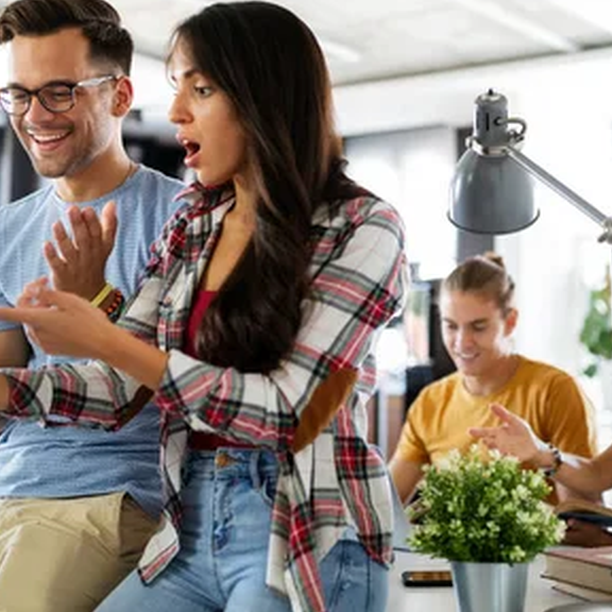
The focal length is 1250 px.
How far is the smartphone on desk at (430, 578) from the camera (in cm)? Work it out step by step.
Endpoints: (401, 579), (452, 578)
Physical size ≈ 8.1 cm
Apparent size = √((452 − 401)² + (579 − 578)²) = 51 px
Distance = focal length × physical size / apparent size = 1250 × 8.1 / 51 = 198.5 cm
